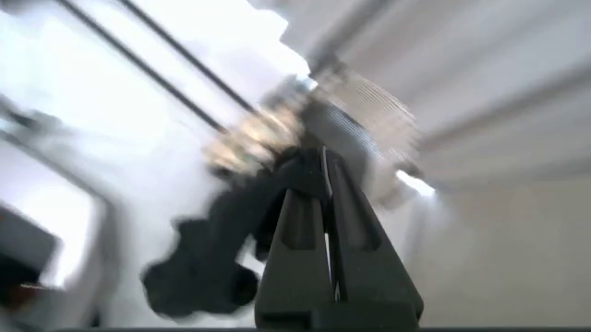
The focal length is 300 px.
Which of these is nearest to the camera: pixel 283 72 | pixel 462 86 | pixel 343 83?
pixel 343 83

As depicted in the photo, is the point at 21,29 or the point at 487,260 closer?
the point at 21,29

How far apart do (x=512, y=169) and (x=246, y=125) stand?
3.833ft

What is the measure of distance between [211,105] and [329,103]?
1.381ft

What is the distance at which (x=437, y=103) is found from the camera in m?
1.094

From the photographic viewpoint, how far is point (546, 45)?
807mm

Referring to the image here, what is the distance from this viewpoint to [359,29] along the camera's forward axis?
100.9cm

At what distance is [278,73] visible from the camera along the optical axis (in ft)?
4.023

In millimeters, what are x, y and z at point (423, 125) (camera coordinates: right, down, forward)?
(531, -155, 1200)

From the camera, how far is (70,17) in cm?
87.5

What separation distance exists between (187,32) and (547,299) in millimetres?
1462

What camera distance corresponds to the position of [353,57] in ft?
3.627

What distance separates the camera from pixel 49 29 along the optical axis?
33.02 inches

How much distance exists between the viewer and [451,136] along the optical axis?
1191mm

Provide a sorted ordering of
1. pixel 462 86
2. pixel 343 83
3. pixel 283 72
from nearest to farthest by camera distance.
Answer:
pixel 343 83, pixel 462 86, pixel 283 72

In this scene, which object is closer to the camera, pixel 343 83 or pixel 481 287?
pixel 343 83

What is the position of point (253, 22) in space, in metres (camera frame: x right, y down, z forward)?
(-0.156, -0.575, 1.207)

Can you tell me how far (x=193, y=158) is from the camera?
964mm

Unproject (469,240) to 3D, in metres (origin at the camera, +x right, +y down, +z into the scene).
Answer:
(0.721, 0.310, 1.197)

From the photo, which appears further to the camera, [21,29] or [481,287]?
[481,287]

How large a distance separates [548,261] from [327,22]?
3.594 feet

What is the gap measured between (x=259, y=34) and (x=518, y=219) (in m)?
1.239

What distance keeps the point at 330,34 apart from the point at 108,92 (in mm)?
758
